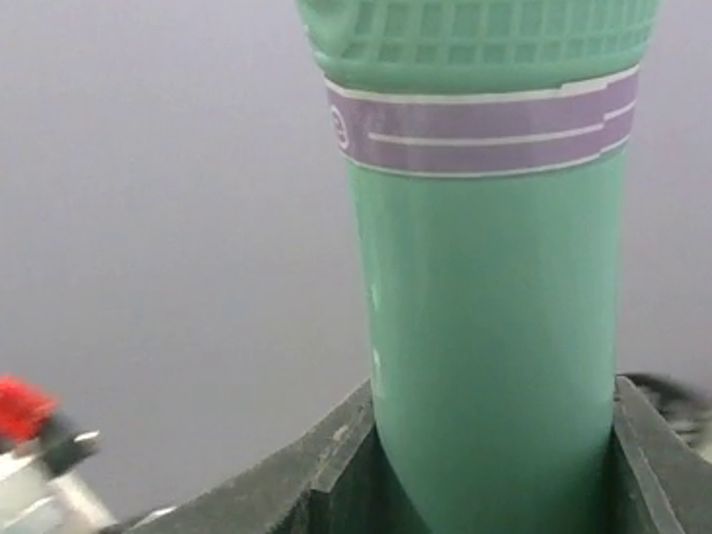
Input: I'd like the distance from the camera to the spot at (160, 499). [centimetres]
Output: 79.2 cm
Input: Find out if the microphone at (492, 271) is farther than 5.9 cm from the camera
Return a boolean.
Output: True
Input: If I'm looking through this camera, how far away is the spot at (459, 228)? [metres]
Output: 0.089 m
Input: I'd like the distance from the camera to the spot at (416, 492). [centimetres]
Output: 10.8 cm
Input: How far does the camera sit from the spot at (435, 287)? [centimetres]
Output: 9.4 cm
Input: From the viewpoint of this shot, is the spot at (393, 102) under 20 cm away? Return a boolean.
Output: True
